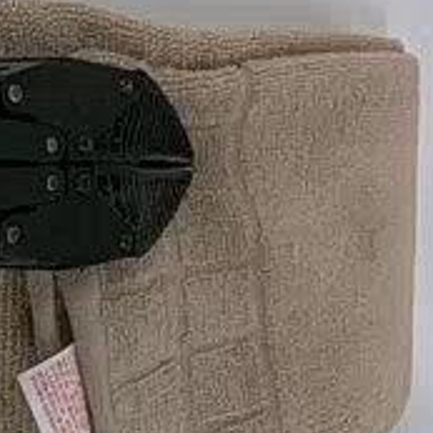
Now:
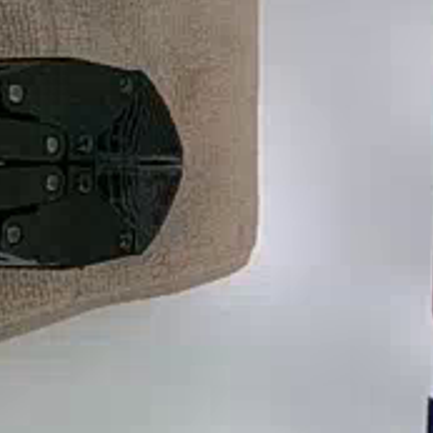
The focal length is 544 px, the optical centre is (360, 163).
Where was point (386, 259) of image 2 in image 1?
out of view
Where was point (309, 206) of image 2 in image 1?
out of view
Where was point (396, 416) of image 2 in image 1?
out of view
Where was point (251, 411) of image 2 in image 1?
out of view
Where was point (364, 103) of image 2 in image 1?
out of view
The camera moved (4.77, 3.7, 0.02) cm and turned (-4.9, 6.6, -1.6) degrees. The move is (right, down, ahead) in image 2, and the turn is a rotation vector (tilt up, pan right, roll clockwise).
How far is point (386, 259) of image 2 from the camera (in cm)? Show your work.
In image 1: out of view, so can't triangulate
Estimated depth: about 50.7 cm
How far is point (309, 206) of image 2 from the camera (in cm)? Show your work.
In image 1: out of view, so can't triangulate
Estimated depth: about 38.9 cm
